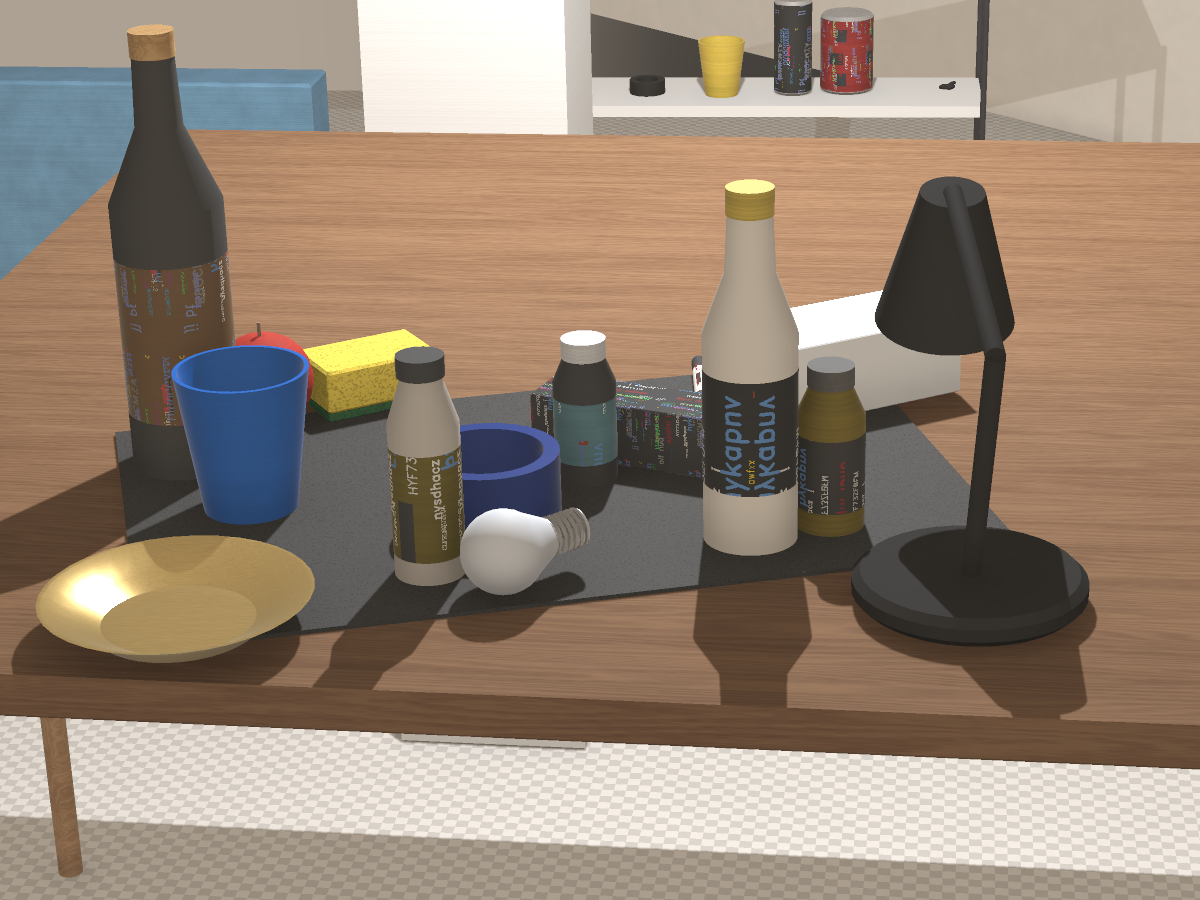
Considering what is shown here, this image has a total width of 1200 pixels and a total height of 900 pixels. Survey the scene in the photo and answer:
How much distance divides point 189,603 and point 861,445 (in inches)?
16.89

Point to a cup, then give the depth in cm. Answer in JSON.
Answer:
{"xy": [245, 429], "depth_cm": 164.0}

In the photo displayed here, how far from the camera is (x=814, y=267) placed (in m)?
2.14

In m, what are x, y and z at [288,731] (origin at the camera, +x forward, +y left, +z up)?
(3.277, 0.396, -0.358)

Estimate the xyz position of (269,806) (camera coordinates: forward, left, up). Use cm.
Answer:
(310.3, 39.8, -43.0)

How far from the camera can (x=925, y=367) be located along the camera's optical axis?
6.051 feet

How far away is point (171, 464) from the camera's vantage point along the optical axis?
5.714 feet

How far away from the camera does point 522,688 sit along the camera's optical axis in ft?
4.79

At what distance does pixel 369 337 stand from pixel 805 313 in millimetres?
320

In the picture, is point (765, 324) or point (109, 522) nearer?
point (765, 324)

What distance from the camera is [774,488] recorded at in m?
1.60

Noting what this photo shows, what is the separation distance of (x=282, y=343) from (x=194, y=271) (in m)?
0.13

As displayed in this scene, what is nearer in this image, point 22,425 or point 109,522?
point 109,522

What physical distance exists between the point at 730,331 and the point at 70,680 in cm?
44.3

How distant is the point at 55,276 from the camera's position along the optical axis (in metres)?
2.17

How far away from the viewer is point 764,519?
63.13 inches

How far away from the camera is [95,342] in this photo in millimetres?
2015
